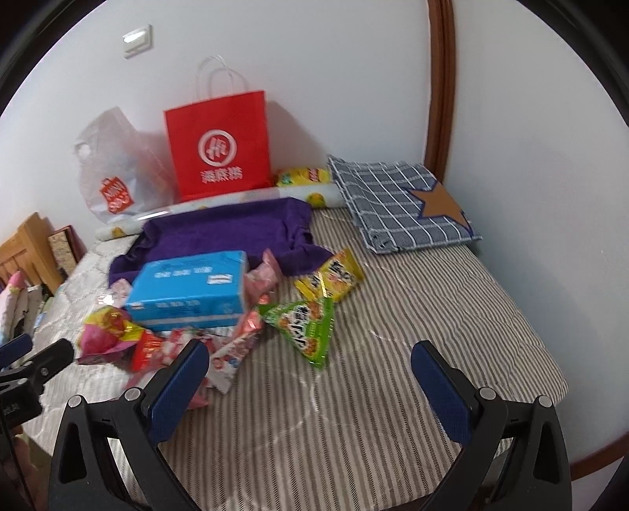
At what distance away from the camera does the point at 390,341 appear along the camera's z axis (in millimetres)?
260

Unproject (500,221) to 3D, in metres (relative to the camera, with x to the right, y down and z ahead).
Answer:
(0.422, -0.115, 0.407)

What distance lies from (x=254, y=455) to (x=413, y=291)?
288 millimetres

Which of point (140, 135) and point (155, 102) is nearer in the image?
point (155, 102)

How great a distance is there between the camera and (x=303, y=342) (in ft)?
0.769

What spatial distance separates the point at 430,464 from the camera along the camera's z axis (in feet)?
0.488

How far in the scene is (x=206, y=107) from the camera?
38.2 centimetres

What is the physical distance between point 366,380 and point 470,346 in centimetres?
14.5

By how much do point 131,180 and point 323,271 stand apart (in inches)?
19.51

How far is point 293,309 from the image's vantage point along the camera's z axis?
0.780 ft

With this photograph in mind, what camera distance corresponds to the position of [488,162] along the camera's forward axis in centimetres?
40.1

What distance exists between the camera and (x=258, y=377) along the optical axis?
229mm

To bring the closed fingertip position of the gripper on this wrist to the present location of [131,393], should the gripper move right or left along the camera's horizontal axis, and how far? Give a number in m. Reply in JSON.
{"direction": "left", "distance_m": 0.064}

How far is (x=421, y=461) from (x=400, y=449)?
0.026m

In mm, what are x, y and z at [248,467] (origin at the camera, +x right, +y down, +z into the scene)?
(-55, 169, 156)

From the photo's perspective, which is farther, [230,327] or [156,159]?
[156,159]

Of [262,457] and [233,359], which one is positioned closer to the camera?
[262,457]

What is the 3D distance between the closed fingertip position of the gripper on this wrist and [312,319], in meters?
0.103

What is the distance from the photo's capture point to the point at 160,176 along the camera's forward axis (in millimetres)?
483

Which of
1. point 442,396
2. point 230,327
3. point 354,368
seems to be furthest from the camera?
point 230,327

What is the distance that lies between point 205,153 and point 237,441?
1.743 feet

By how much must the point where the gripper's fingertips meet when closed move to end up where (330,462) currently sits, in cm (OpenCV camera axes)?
(1.6, 12.8, 3.3)

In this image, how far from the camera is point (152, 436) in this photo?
0.051m

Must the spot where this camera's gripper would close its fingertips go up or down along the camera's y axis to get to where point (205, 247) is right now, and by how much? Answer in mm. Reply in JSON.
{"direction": "up", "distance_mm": 85}

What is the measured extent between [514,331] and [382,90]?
2.048ft

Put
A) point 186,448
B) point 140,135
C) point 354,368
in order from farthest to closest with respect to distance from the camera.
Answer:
point 140,135
point 354,368
point 186,448

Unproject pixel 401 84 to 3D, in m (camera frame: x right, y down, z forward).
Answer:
(0.245, -0.508, 0.471)
